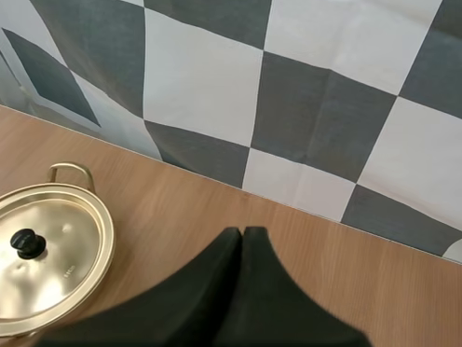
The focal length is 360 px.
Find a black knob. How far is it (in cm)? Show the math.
Pixel: (29, 243)
Edges: (16, 232), (39, 255)
Apparent size = sqrt((39 - 16)^2 + (255 - 232)^2) = 33 px
Physical size: about 3.3 cm
Depth = focal length * physical size / apparent size = 360 * 3.3 / 33 = 36.0 cm
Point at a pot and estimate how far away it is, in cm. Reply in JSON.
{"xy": [50, 236], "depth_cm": 41.0}
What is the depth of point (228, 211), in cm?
52.3
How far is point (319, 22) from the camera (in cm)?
35.3
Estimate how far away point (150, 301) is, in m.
0.065
